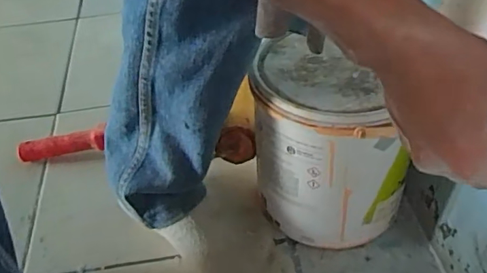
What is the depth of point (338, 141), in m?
0.486
